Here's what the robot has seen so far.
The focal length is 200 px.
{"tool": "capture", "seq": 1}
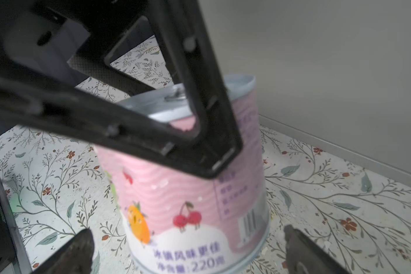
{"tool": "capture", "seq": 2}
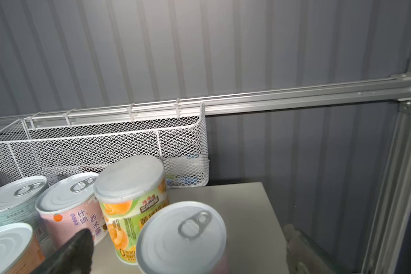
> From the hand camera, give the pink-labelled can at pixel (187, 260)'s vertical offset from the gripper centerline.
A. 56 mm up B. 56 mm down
B
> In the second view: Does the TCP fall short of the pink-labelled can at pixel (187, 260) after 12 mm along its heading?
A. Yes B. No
A
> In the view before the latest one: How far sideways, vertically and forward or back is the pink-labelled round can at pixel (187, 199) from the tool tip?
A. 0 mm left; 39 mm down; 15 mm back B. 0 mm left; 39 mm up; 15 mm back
B
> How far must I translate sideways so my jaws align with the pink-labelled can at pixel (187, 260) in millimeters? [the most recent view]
1 mm left
